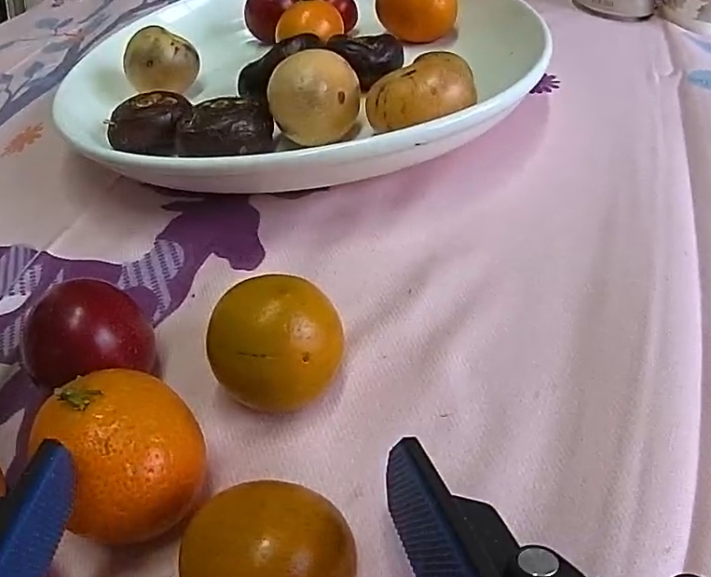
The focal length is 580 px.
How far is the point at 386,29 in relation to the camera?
1.022ft

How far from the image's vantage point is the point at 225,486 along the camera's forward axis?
144 millimetres

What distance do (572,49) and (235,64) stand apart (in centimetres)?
20.4

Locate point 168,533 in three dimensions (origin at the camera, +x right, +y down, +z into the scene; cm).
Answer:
(-4.6, 6.4, 13.4)

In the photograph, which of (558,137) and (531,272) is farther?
(558,137)

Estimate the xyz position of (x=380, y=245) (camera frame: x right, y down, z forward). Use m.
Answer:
(0.009, -0.015, 0.204)

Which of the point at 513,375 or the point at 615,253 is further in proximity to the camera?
the point at 615,253

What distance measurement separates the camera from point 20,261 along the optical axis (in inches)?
8.67

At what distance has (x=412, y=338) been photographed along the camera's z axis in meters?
0.174

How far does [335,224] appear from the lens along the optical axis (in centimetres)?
21.4

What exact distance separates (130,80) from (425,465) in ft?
0.854

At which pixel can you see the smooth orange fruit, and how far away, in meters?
(267, 563), 0.100 meters

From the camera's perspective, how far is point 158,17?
0.334m

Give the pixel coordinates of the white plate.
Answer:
(81, 114)

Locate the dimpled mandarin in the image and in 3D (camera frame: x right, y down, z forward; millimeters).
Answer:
[120, 454], at (-50, 37, 115)

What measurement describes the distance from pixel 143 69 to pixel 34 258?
117 millimetres

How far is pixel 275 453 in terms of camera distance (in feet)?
0.491

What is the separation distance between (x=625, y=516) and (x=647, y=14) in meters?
0.365

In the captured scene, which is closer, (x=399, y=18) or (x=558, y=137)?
(x=558, y=137)

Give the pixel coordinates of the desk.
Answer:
(649, 262)

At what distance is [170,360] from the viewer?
6.91 inches
